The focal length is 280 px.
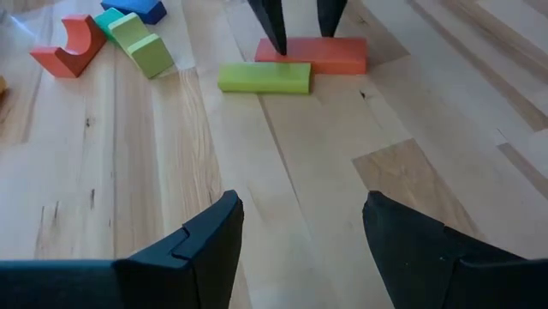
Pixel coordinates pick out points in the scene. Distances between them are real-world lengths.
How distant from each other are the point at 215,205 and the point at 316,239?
9.0cm

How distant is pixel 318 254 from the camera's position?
0.158 meters

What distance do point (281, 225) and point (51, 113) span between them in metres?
0.237

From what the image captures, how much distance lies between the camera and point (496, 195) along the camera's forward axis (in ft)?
0.531

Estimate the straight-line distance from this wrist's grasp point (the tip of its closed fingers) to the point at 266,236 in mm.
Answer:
66

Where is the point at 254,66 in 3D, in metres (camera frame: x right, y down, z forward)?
(-0.018, -0.074, 0.228)

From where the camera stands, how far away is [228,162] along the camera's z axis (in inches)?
7.79

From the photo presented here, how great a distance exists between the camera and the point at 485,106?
0.637ft

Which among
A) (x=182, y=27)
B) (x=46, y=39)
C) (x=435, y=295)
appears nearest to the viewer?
(x=435, y=295)

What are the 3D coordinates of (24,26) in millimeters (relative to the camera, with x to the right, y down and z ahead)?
(-311, -161, 339)

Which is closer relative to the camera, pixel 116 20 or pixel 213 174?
pixel 213 174

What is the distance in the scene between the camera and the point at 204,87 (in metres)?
0.241

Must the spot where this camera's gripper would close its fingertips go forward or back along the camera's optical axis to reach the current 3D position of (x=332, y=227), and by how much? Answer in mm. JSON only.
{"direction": "forward", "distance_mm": 55}

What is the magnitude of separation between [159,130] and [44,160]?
3.80 inches

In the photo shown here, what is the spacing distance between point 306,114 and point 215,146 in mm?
73

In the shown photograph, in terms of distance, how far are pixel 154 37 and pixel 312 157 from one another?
175 mm

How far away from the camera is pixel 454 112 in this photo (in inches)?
7.68

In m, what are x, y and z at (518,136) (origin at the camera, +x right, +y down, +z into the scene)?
(0.158, -0.014, 0.179)

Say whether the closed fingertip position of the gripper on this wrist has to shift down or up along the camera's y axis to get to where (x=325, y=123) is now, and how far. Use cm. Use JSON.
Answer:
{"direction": "up", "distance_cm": 4.4}

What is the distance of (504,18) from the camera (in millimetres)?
237

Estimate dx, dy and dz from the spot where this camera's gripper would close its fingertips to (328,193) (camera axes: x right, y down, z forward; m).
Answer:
(0.023, 0.004, 0.067)

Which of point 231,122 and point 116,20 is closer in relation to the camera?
point 231,122

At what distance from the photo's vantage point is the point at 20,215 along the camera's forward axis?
19.7cm

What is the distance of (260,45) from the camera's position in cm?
24.0

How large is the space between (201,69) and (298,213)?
16.4 cm

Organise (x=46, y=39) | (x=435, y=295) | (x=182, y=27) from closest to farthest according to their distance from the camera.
1. (x=435, y=295)
2. (x=182, y=27)
3. (x=46, y=39)

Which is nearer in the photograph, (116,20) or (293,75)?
(293,75)
